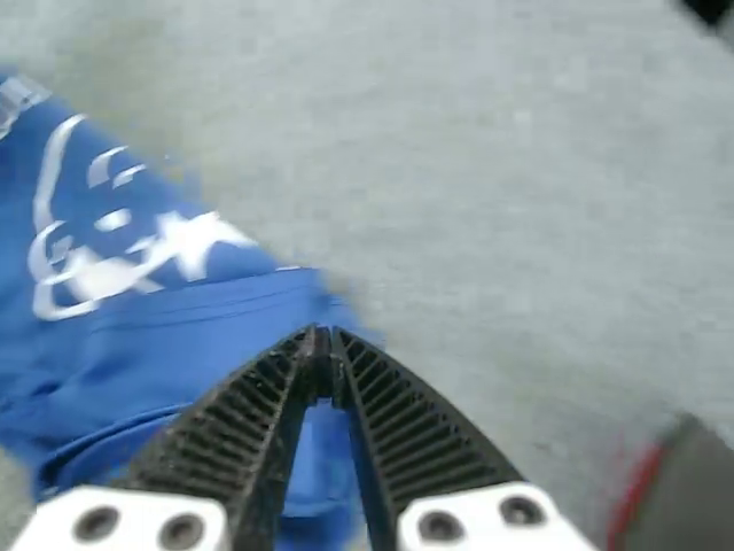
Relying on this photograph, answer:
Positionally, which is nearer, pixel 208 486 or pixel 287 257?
pixel 208 486

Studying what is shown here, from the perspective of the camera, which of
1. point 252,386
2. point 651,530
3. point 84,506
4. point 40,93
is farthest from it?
point 40,93

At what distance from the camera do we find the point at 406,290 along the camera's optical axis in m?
0.27

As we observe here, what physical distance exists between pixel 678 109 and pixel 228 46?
0.25m

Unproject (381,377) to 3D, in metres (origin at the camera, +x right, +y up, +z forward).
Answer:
(0.004, -0.023, 0.110)

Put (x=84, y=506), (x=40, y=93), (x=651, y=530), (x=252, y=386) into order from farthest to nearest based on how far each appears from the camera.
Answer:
(x=40, y=93), (x=651, y=530), (x=252, y=386), (x=84, y=506)

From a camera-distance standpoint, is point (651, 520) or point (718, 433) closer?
point (651, 520)

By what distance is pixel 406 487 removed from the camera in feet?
0.27

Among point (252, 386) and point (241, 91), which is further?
point (241, 91)

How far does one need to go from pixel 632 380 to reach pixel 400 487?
0.747 ft

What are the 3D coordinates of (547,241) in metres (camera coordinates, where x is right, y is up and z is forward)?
(0.098, 0.015, 0.275)

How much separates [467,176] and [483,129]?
0.03m

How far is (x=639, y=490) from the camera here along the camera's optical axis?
253 mm

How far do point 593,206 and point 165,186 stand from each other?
0.22m

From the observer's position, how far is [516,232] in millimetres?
274

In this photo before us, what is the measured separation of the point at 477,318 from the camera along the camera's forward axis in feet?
0.87

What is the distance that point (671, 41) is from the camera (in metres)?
0.30

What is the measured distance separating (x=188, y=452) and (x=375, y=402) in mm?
36

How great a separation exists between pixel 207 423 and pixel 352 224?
18.1 cm

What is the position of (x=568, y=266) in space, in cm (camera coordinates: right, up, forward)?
(10.9, 0.1, 27.4)

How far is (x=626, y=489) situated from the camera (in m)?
0.26

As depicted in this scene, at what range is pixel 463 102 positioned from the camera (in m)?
0.28

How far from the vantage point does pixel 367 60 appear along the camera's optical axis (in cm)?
28.0
